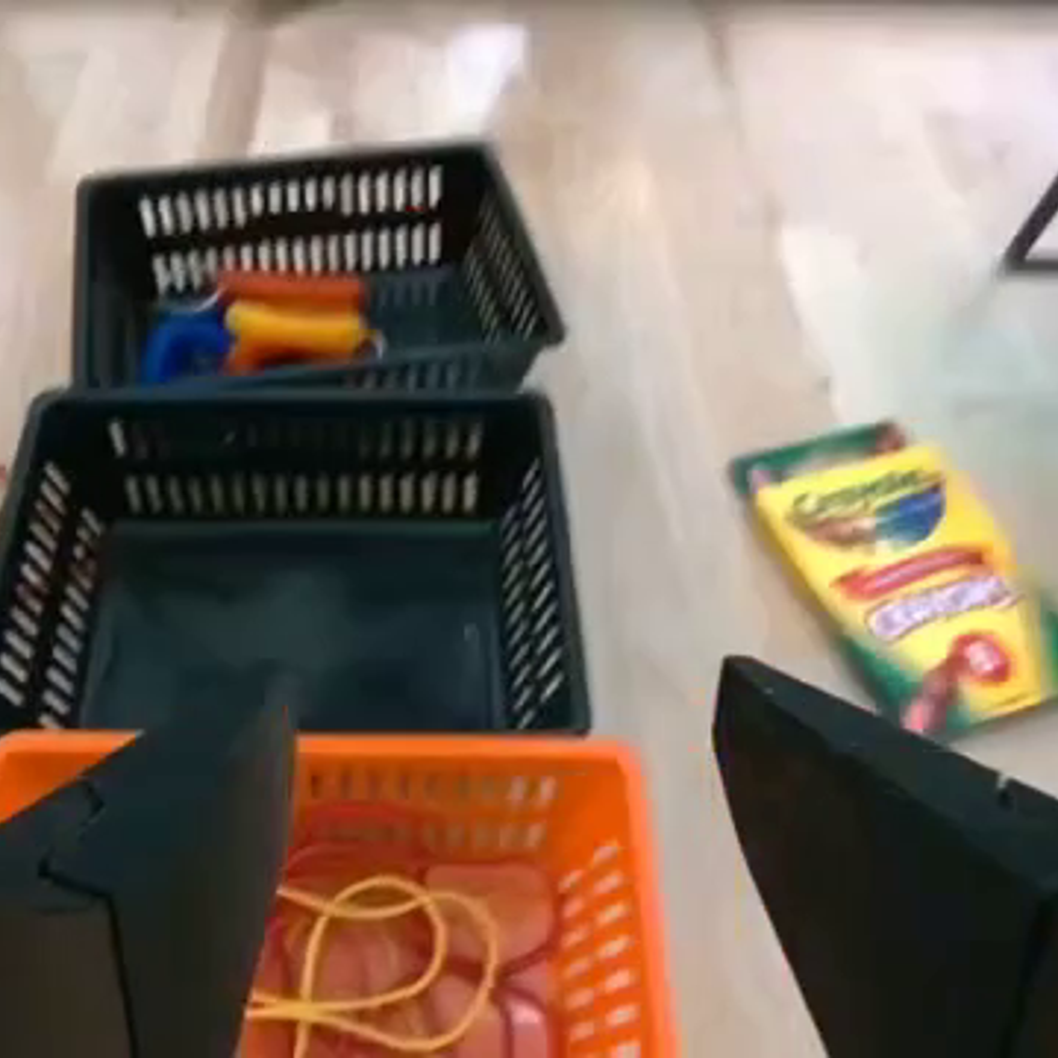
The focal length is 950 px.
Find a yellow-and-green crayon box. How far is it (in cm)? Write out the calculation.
Location: (965, 650)
Endpoints: (827, 435), (1007, 714)
Apparent size = sqrt((1007 - 827)**2 + (714 - 435)**2) = 332 px
Actual size ~ 11.2 cm
Depth = focal length * actual size / apparent size = 950 * 11.2 / 332 = 32.0 cm
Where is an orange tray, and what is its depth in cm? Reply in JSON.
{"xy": [539, 797], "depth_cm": 23.2}
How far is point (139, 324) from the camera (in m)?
0.363
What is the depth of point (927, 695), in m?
0.284
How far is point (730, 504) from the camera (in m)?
0.335
